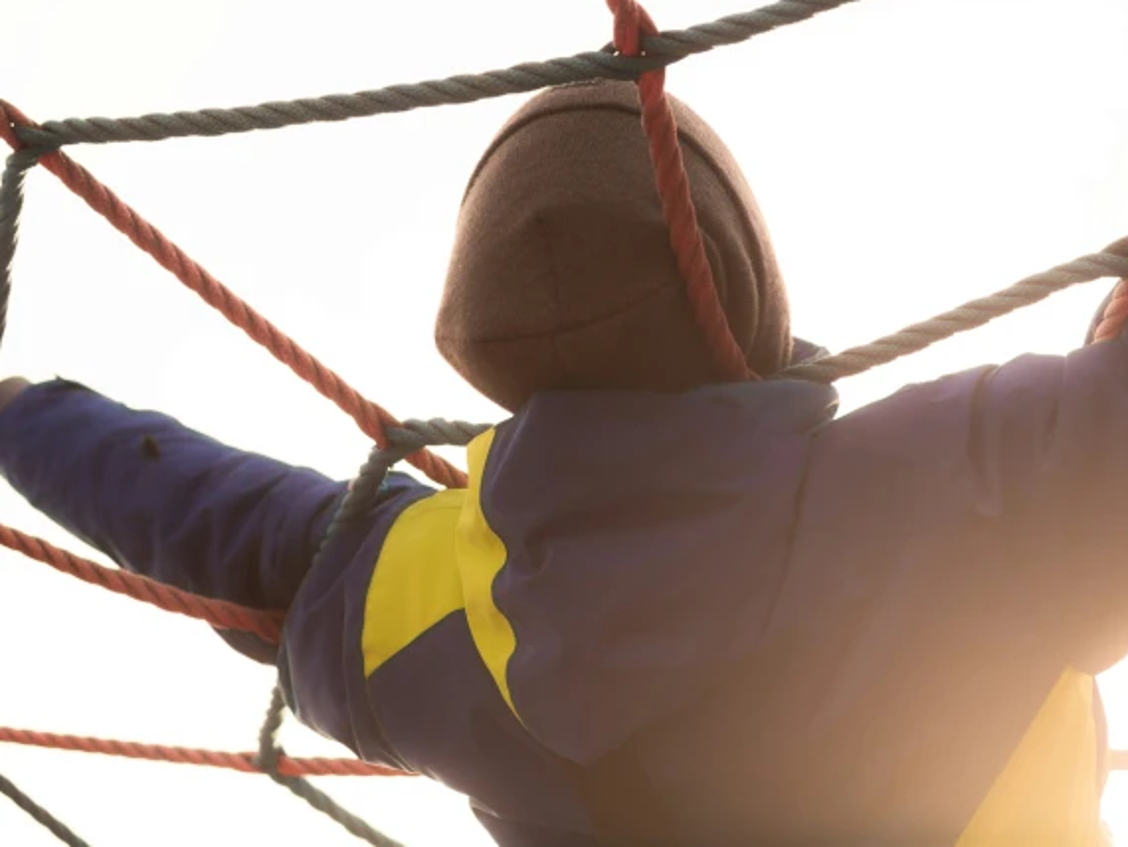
### Checking: how far is the knit beanie hat at (x=598, y=256) from my camera right now?
(A) 90.1 inches (B) 43.8 inches
B

### What's the extra depth of the surface at (x=317, y=572) beyond the surface at (x=1113, y=430)?
(A) 4.6 inches (B) 8.8 inches
B

### Can you measure the twisted rope fiber at (x=665, y=46) to the knit beanie hat at (x=598, y=256)?
(A) 5.2 inches (B) 18.4 inches (C) 9.8 inches (D) 2.8 inches
A

